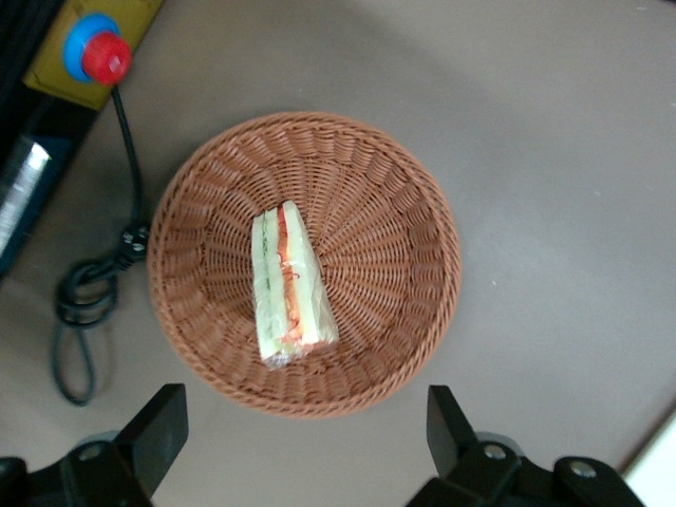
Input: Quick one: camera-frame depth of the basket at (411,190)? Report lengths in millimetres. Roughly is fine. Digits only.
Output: 385
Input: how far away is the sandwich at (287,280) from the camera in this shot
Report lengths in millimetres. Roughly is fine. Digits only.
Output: 349
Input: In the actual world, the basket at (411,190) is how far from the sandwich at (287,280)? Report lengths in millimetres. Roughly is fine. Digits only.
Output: 143
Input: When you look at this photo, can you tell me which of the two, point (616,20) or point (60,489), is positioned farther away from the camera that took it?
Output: point (616,20)
